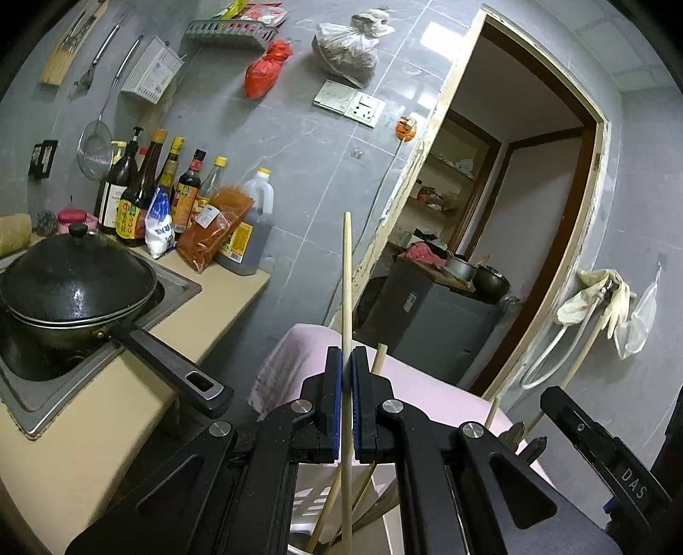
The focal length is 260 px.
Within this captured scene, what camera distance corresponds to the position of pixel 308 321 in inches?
29.17

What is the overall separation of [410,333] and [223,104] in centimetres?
114.1

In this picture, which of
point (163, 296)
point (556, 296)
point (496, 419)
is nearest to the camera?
point (163, 296)

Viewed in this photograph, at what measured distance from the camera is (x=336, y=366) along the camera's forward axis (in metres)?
0.102

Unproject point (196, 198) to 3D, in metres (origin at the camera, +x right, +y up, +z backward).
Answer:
(-0.380, 0.231, -0.574)

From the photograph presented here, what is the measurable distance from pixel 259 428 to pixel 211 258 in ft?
2.004

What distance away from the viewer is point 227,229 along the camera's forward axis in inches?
20.46

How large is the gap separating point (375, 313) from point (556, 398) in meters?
1.479

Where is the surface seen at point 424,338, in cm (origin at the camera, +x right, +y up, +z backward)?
(38.1, -23.7, -117.5)

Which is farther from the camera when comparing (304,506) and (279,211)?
(279,211)

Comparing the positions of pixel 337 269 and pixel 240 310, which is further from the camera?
pixel 337 269

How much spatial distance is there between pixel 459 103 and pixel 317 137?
172.5cm

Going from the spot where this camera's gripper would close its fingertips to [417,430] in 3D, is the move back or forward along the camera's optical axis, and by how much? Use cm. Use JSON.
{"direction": "back", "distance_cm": 6.6}

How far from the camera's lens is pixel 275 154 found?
0.592 meters

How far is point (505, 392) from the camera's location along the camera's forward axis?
33.38 inches

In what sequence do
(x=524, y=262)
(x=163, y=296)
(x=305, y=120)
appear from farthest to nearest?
(x=524, y=262), (x=305, y=120), (x=163, y=296)

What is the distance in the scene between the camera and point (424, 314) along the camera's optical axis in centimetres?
113.1

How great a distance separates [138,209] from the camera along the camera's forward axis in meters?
0.411

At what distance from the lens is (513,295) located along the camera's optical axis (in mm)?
1152

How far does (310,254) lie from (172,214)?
390 millimetres

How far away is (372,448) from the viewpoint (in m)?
0.065

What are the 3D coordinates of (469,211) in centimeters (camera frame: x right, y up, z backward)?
(97.9, 59.5, -180.9)

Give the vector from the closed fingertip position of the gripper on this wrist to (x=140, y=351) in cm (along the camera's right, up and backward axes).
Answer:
(-20.1, -2.8, -6.6)

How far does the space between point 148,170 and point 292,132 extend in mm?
365

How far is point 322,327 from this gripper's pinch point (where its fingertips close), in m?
0.416

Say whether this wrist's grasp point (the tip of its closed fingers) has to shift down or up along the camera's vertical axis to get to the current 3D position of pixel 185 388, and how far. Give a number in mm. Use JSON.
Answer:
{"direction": "down", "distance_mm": 50}

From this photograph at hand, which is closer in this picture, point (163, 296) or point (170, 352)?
point (170, 352)
